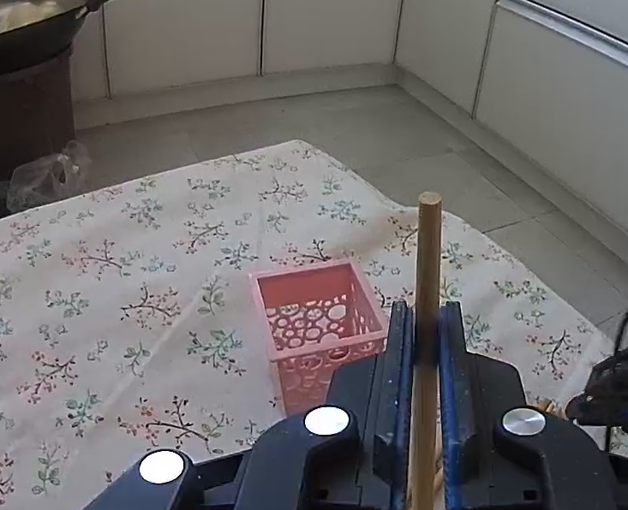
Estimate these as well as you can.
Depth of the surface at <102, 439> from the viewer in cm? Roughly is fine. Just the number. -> 37
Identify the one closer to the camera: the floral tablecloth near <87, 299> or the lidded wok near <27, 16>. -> floral tablecloth
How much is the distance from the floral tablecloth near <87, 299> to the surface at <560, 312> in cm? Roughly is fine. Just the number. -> 45
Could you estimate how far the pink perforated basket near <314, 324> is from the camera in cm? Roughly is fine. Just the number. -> 39
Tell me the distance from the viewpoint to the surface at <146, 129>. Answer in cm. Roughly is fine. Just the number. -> 128
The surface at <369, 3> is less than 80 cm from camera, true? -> No.
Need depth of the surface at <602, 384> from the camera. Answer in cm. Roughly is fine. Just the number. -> 27
